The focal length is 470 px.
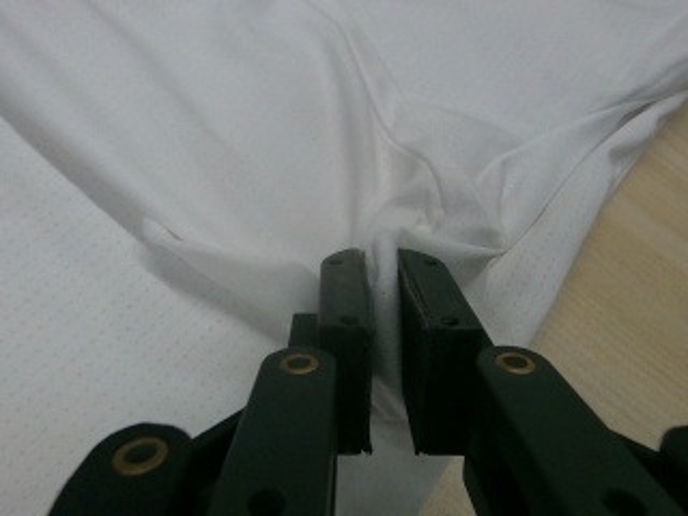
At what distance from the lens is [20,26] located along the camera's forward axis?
0.442 feet

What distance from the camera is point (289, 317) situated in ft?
0.341

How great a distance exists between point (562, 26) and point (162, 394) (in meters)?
0.190

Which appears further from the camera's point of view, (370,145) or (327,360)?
(370,145)

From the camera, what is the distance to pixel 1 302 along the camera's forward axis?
0.095 meters

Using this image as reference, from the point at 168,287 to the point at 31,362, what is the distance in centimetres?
3.0

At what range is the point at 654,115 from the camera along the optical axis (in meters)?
0.158

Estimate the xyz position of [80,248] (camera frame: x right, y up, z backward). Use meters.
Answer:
(-0.060, 0.002, -0.105)

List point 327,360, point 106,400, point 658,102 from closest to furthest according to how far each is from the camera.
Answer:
point 327,360 → point 106,400 → point 658,102

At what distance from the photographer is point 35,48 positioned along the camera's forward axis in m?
0.131

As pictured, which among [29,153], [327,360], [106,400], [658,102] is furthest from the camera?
[658,102]

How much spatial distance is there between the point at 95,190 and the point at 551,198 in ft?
0.384

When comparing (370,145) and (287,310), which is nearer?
(287,310)

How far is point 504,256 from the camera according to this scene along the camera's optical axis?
113 mm

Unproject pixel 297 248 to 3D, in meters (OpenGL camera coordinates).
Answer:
(-0.011, 0.002, -0.112)

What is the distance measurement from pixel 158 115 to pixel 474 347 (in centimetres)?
10.3

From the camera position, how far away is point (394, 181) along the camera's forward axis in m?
0.127

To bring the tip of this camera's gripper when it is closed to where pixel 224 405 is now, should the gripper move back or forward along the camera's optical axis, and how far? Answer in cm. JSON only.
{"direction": "back", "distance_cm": 1.9}

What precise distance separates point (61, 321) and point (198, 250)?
0.032 m

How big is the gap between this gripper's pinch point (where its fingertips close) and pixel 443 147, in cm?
4.9

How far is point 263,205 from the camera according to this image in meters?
0.117

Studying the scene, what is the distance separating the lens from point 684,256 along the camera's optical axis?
0.145 meters

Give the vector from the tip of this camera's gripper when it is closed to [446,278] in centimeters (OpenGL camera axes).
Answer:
(1.2, 0.3, 2.6)

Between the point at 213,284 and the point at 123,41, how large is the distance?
0.289ft

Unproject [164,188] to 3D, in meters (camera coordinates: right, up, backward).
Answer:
(-0.044, 0.017, -0.114)

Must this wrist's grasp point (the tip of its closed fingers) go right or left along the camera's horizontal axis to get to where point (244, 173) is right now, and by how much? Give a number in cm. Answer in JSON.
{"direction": "left", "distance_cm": 3.3}

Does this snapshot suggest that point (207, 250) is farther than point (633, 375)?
No
